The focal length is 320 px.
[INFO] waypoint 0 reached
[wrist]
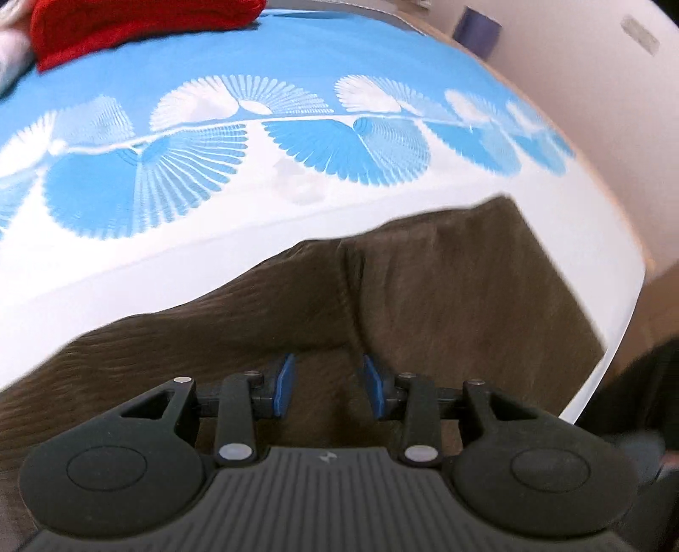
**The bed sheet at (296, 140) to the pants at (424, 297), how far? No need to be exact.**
267 mm.

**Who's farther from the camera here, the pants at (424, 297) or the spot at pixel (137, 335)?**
The pants at (424, 297).

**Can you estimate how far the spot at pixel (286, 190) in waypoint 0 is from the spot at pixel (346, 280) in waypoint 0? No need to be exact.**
154 mm.

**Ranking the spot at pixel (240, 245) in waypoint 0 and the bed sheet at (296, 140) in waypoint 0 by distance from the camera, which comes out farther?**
The bed sheet at (296, 140) in waypoint 0.

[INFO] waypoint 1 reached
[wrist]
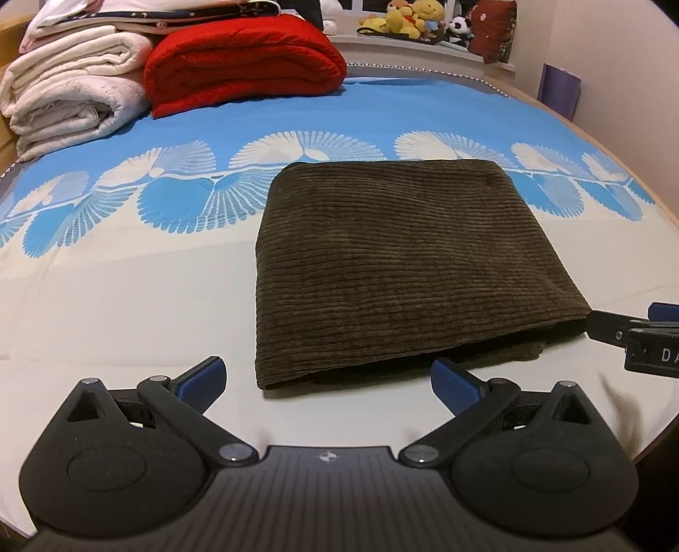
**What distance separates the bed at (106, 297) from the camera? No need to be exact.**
326 mm.

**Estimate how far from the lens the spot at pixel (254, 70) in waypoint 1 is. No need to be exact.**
733 mm.

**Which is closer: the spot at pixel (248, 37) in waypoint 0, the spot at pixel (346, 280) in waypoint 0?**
The spot at pixel (346, 280) in waypoint 0.

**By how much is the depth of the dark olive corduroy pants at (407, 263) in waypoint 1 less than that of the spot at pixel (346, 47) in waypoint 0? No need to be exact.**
329 mm.

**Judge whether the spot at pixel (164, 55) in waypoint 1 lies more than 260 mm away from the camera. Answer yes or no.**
Yes.

